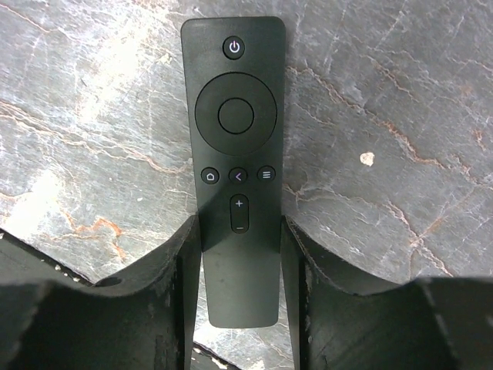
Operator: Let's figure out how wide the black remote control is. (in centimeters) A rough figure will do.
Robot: approx. 4 cm
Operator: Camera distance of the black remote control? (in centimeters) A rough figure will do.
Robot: approx. 11 cm
